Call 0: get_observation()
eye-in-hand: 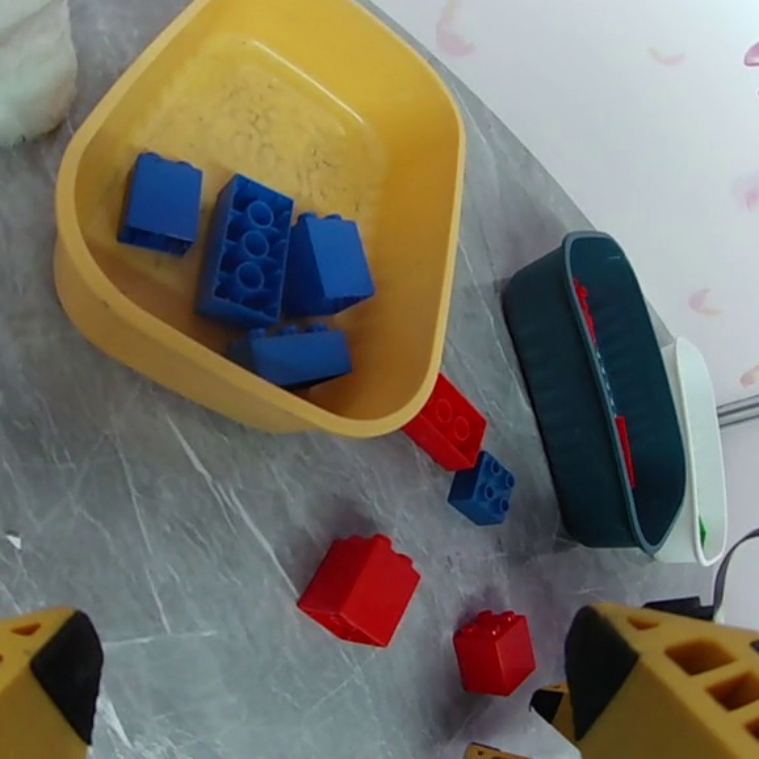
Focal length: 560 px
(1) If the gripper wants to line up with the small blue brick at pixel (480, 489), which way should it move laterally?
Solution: Right
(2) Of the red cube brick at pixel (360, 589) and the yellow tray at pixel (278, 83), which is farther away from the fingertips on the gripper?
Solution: The yellow tray
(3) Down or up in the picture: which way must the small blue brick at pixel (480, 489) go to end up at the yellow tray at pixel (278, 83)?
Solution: Up
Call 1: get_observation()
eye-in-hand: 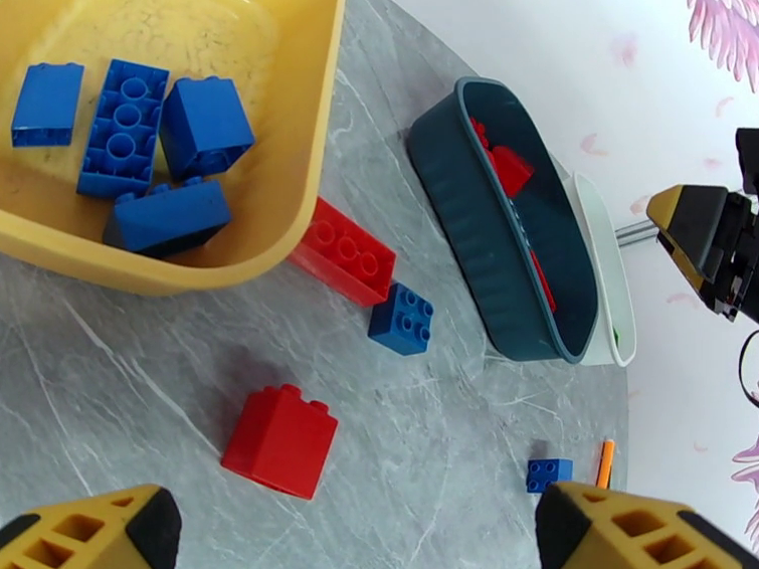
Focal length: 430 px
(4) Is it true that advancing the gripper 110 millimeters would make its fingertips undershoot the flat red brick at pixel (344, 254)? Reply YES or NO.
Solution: YES
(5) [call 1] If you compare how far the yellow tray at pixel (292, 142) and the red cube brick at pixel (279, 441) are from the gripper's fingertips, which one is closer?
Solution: The red cube brick
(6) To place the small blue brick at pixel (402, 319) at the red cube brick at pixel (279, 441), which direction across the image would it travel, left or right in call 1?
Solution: Left
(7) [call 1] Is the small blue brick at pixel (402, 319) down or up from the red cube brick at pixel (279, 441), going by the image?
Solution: Up
